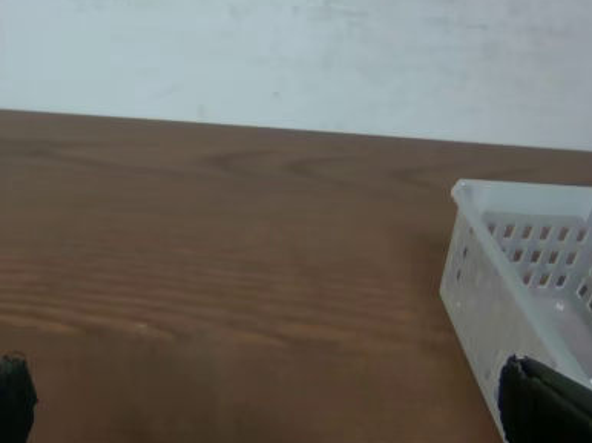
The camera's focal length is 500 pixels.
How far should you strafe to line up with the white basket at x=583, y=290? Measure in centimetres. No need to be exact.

Right 24cm.

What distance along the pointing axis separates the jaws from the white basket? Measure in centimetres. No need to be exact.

23cm.

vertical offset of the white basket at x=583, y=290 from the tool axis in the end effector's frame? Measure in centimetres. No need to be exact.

Down 14cm.

